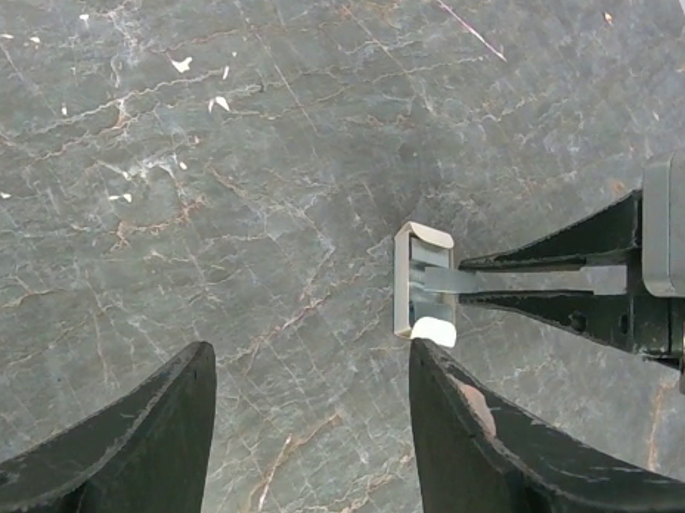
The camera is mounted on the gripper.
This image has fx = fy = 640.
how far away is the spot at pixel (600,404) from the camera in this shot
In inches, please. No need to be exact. 16 inches
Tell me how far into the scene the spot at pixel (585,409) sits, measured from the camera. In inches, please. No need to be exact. 16 inches
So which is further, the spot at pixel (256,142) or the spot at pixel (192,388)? the spot at pixel (256,142)
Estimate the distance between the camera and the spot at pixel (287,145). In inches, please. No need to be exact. 13 inches
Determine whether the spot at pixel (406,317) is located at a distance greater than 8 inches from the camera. yes
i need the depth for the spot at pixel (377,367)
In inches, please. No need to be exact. 12 inches
